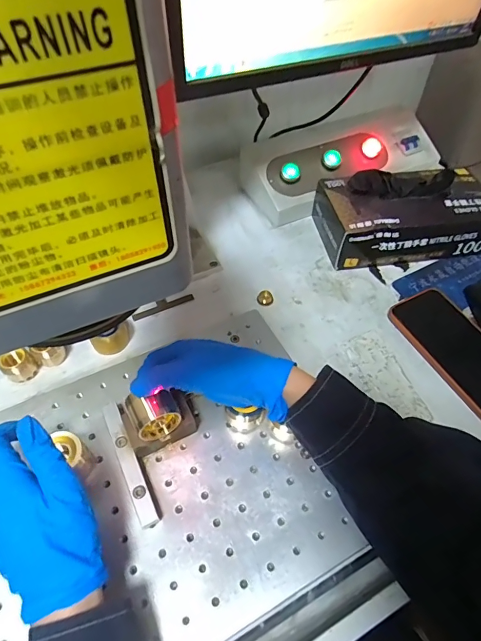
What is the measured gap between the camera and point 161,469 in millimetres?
364

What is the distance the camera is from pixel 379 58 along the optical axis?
1.585ft

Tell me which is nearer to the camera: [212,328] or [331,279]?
[212,328]

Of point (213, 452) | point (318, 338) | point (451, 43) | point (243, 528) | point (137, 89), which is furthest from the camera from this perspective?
point (451, 43)

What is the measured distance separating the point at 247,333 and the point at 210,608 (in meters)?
0.26

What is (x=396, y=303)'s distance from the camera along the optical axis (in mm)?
499

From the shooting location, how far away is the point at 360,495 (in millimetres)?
324

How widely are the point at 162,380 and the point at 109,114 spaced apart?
269 mm

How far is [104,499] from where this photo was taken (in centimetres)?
34.9

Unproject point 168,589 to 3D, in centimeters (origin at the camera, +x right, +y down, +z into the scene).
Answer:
(-5.6, 21.1, 30.8)

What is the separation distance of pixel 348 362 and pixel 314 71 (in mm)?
338

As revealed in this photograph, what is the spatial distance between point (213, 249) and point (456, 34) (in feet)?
1.34

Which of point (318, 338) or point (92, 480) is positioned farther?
point (318, 338)

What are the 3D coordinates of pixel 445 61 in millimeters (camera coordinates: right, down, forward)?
(428, -541, 823)

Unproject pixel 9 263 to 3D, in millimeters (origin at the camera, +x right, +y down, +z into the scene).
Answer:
(-55, -14, 95)

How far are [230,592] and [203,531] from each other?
0.05 m

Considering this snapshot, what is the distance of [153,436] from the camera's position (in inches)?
13.84

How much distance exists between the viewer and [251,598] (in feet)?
1.00

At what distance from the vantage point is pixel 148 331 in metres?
0.47

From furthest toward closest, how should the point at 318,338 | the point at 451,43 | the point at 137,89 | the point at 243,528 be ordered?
the point at 451,43 > the point at 318,338 > the point at 243,528 > the point at 137,89

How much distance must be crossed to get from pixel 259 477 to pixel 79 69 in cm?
34.9

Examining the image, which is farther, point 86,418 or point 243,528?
point 86,418

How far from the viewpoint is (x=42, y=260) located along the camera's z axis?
9.8 cm
